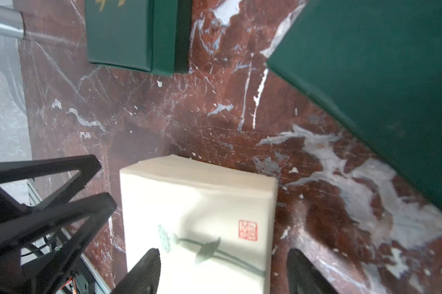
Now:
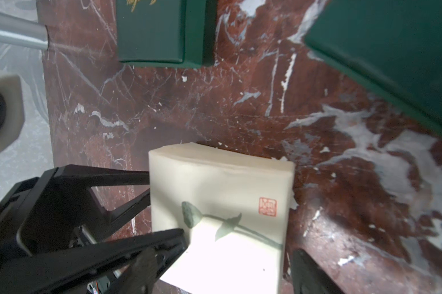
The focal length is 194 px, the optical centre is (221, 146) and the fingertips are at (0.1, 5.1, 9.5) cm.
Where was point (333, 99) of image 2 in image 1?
[303, 119]
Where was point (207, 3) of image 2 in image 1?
[179, 9]
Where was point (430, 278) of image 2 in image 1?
out of view
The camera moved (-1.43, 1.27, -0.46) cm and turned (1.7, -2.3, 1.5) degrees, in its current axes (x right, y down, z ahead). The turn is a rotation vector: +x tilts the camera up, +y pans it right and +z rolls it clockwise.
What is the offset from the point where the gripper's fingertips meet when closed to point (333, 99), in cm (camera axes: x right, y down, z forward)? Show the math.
Match in image 1: (303, 119)
Lens distortion: small
With the camera's turn undone = (303, 119) rotated by (-1.7, 2.3, -1.5) degrees = (311, 122)
Shift in y = 122 - 99 = 23 px
Pixels from centre = 122 - 146 = -24 px
Depth = (focal length · move down - pixels from centre · move ahead) / shift = (194 · 1.27 - (-24) · (-0.46)) / 23 = (246.38 - 11.04) / 23 = 235.34 / 23 = 10.2 cm
Right of the camera ≈ 5.9 cm
Down from the camera ≈ -2.3 cm
From the fingertips = (right, down, depth) - fingertips = (5.9, -2.3, 10.2) - (0.1, 5.1, 9.5) = (5.8, -7.4, 0.7) cm
Between the fingers? no
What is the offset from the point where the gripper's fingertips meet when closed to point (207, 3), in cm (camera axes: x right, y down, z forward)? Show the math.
Match in image 1: (179, 9)
Lens distortion: small
With the camera's turn undone = (179, 9) rotated by (-1.7, 2.3, -1.5) degrees = (184, 20)
Shift in x = 184 - 207 = -23 px
Pixels from centre = 184 - 221 = -37 px
Depth = (focal length · move right - pixels from centre · move ahead) / shift = (194 · (-1.43) - (-37) · (-0.46)) / (-23) = (-277.42 - 17.02) / (-23) = -294.44 / (-23) = 12.8 cm
Right of the camera ≈ -0.9 cm
Down from the camera ≈ -8.8 cm
From the fingertips = (right, down, depth) - fingertips = (-0.9, -8.8, 12.8) - (0.1, 5.1, 9.5) = (-1.0, -13.9, 3.3) cm
Between the fingers? no
